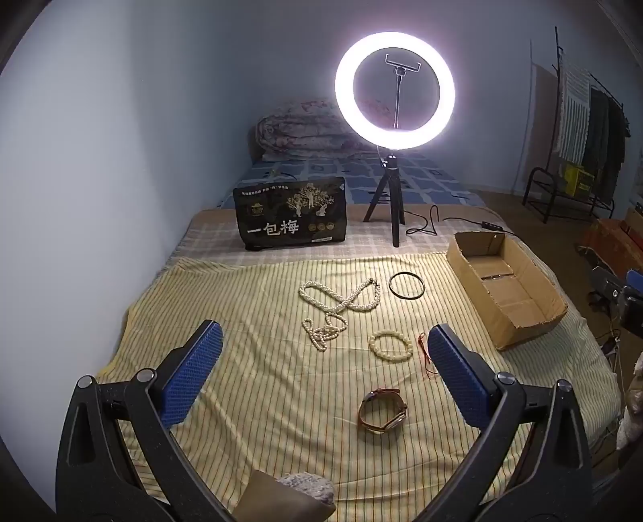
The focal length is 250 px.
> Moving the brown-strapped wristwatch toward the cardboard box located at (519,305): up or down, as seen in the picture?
up
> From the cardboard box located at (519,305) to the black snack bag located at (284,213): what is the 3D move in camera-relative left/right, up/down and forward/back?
left by 46 cm, up by 19 cm, forward by 16 cm
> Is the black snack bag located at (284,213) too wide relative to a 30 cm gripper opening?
nope
